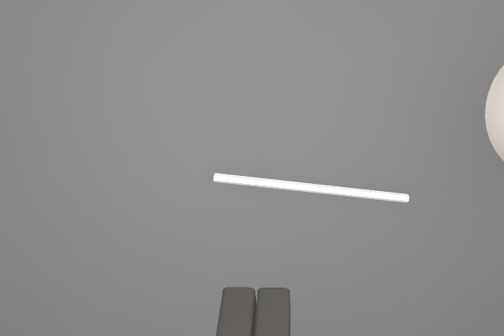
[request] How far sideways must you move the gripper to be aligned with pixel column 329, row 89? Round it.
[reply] Right 2 cm
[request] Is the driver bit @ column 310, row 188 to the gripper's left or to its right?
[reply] Right
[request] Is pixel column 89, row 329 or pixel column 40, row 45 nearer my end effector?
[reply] Pixel column 89, row 329
